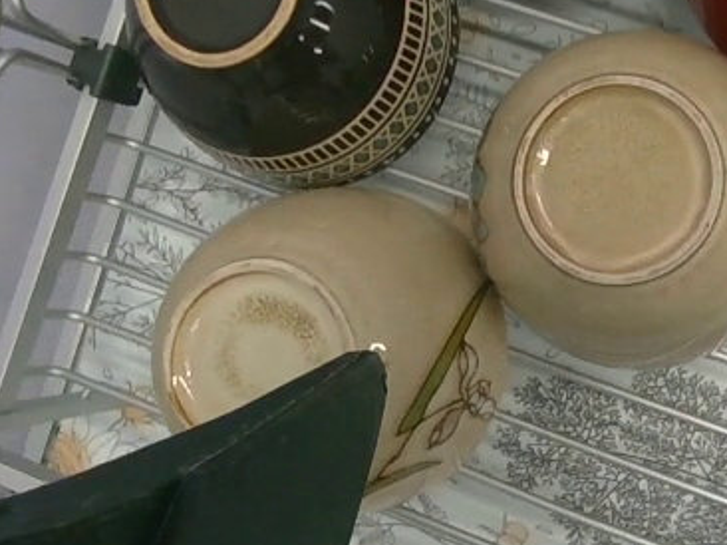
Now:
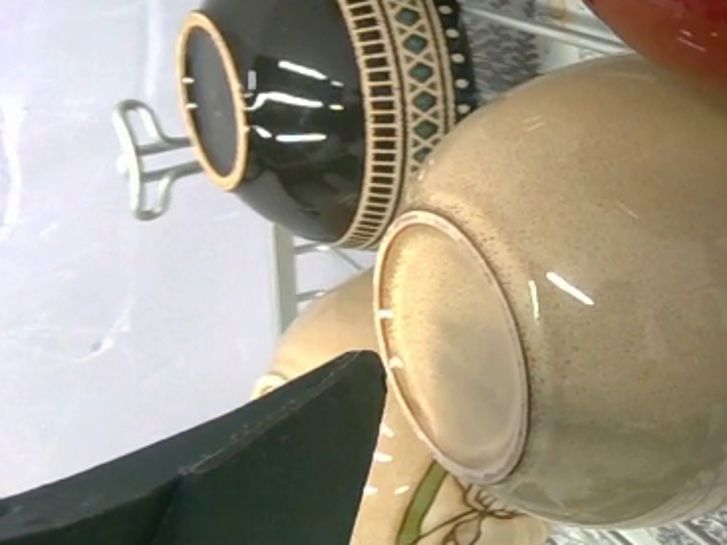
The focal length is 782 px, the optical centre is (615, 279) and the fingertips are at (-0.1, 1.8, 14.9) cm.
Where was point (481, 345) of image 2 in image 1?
[652, 178]
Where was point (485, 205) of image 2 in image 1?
[677, 78]
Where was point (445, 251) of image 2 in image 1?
[628, 108]
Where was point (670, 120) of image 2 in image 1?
out of view
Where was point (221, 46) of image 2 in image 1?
out of view
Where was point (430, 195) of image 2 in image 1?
[621, 69]
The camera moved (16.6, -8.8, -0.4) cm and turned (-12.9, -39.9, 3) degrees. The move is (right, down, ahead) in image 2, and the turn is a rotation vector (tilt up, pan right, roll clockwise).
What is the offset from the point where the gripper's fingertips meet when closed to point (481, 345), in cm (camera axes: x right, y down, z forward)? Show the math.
Match in image 1: (652, 178)
Lens distortion: small
Corrected for the turn = (652, 178) rotated by (12.9, 39.9, -3) degrees = (1353, -115)
Parallax in x = 1353 − 481 = 872 px
Pixels from centre = 1353 − 615 = 738 px
Depth = (focal length × move right − pixels from centre × move ahead) / parallax = (782 × 16.6 − 738 × (-0.4)) / 872 = (12981.2 − (-295.2)) / 872 = 13276.4 / 872 = 15.2 cm
Right of the camera = (x − centre x) × depth / focal length = (481 − 615) × 15.2 / 782 = -2.6 cm
Down from the camera = (y − centre y) × depth / focal length = (345 − 279) × 15.2 / 782 = 1.3 cm
From the fingertips = (right, down, depth) − fingertips = (-2.6, 1.3, 15.2) − (-0.1, 1.8, 14.9) = (-2.5, -0.5, 0.3) cm
Between the fingers? maybe
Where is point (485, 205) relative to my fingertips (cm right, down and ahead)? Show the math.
Match in image 1: (677, 78)
Lens distortion: small
Corrected for the turn = (677, 78) rotated by (12.9, 39.9, -3) degrees = (1414, -292)
Parallax in x = 1414 − 485 = 929 px
Pixels from centre = 1414 − 615 = 799 px
Depth = (focal length × move right − pixels from centre × move ahead) / parallax = (782 × 16.6 − 799 × (-0.4)) / 929 = (12981.2 − (-319.6)) / 929 = 13300.8 / 929 = 14.3 cm
Right of the camera = (x − centre x) × depth / focal length = (485 − 615) × 14.3 / 782 = -2.4 cm
Down from the camera = (y − centre y) × depth / focal length = (205 − 279) × 14.3 / 782 = -1.4 cm
From the fingertips = (right, down, depth) − fingertips = (-2.4, -1.4, 14.3) − (-0.1, 1.8, 14.9) = (-2.3, -3.2, -0.6) cm
Between the fingers? no
